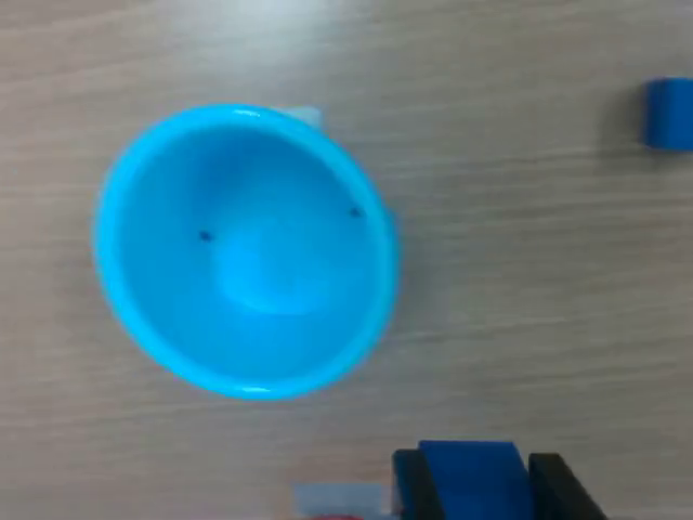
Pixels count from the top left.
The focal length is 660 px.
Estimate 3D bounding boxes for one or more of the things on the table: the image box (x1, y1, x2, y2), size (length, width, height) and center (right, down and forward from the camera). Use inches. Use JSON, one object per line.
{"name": "blue bowl", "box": [94, 105, 398, 399], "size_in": [3.9, 3.7, 3.0], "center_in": [-1.2, -0.4, 10.0]}

